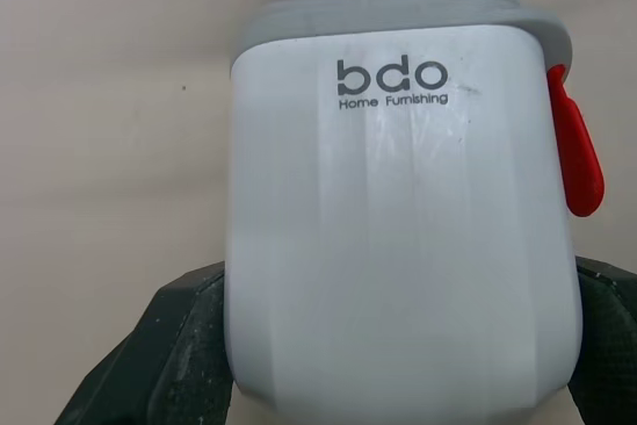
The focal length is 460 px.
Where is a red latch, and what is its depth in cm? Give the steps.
Position in the image: (581, 171)
Edge pixels: (563, 67), (589, 214)
Size in the image = √((589 - 563)² + (214 - 67)²) = 149 px
True size ≈ 3.1 cm
Depth = focal length × true size / size in the image = 460 × 3.1 / 149 = 9.6 cm
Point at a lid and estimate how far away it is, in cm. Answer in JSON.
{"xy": [392, 11], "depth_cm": 8.4}
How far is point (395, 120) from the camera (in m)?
0.08
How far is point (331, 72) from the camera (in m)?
0.08
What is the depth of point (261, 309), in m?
0.07
